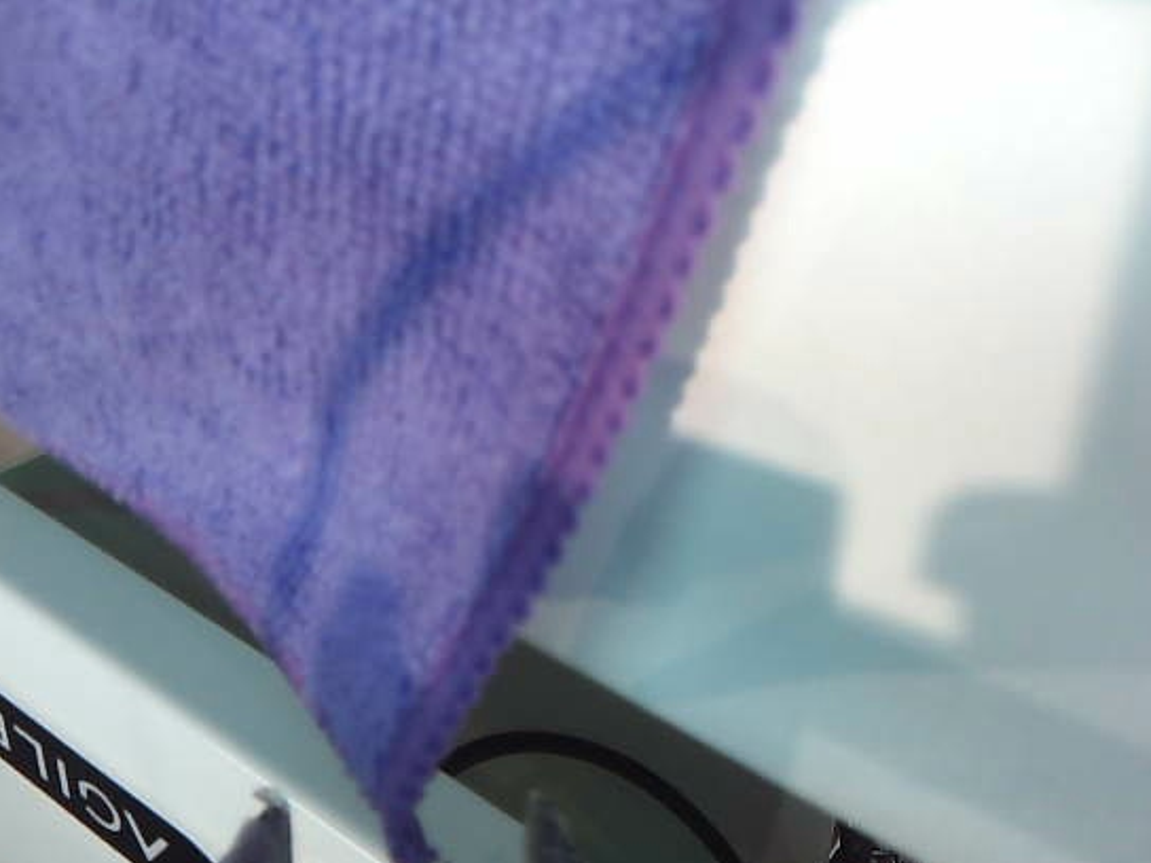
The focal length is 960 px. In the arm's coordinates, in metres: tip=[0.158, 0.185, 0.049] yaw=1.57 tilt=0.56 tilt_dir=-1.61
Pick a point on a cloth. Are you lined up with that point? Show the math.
Cloth: at (235, 248)
Spot straight below the gripper: (427, 792)
Error right in the picture ≈ -0.030 m
Error up in the picture ≈ 0.048 m
Picture right, in the arm's axes = (cos(yaw), sin(yaw)) = (cos(1.57), sin(1.57)) = (0.001, 1.000)
Picture up, in the arm's axes = (-sin(yaw), cos(yaw)) = (-1.000, 0.001)
Move = error right · picture right + error up · picture up = -0.030 · (0.001, 1.000) + 0.048 · (-1.000, 0.001) = (-0.048, -0.030) m
Goal = tip + move = (0.158, 0.185) + (-0.048, -0.030) = (0.110, 0.155) m
Length of the move = √((-0.048)² + (-0.030)²) = 0.057 m
Lined up (within 0.02 m)? 0.057 ≥ 0.02, so no
